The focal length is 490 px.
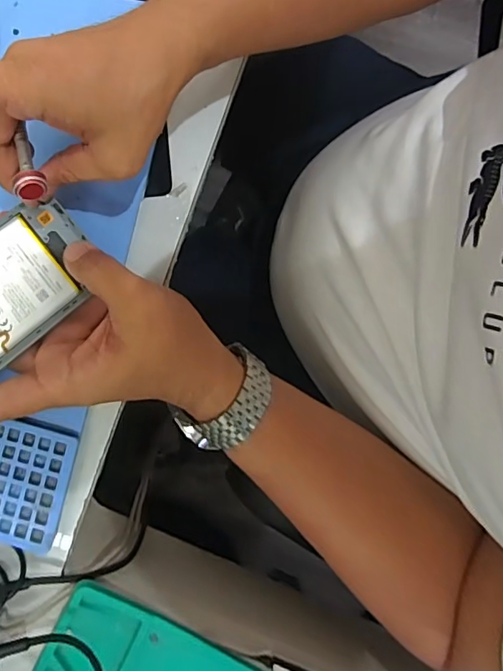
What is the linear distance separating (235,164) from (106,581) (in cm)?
48.1

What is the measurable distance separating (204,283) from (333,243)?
0.719ft

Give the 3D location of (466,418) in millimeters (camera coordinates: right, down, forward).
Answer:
(91, 29, 263)

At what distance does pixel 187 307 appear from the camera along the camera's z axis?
286mm

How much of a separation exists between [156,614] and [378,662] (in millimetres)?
174

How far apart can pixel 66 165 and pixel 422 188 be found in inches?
8.55

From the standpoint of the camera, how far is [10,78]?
0.190 metres

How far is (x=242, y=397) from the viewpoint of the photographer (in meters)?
0.315

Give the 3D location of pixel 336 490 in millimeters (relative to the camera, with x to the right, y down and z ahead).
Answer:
(44, 83, 346)

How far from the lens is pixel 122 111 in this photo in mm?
224

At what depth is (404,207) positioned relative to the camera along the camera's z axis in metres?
0.322

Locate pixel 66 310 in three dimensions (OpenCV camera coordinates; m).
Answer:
(-0.112, -0.016, 0.282)

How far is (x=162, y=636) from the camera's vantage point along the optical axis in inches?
13.77

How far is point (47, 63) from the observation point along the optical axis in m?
0.195

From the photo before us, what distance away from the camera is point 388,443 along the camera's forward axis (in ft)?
1.295

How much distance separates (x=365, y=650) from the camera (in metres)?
0.444
